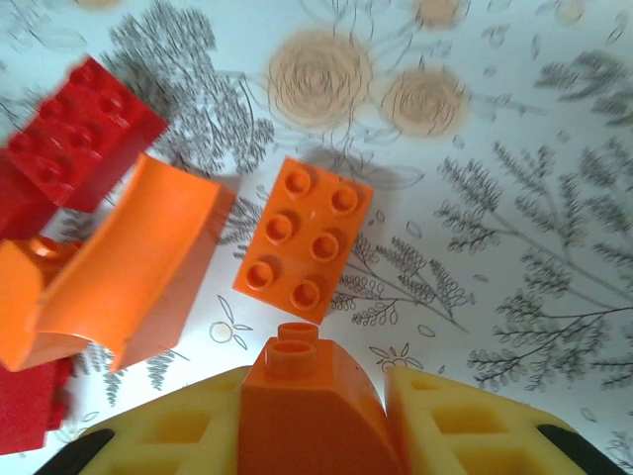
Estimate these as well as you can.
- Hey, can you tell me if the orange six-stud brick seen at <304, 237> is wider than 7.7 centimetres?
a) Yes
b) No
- b)
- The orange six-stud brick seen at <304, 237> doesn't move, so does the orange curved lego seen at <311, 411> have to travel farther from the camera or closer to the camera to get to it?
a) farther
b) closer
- a)
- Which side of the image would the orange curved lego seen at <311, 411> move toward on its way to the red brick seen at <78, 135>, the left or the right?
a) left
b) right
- a)
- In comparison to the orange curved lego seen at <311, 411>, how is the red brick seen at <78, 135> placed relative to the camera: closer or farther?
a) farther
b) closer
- a)
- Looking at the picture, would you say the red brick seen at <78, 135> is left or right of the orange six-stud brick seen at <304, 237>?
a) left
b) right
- a)
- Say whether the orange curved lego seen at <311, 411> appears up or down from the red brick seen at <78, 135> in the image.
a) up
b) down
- b)
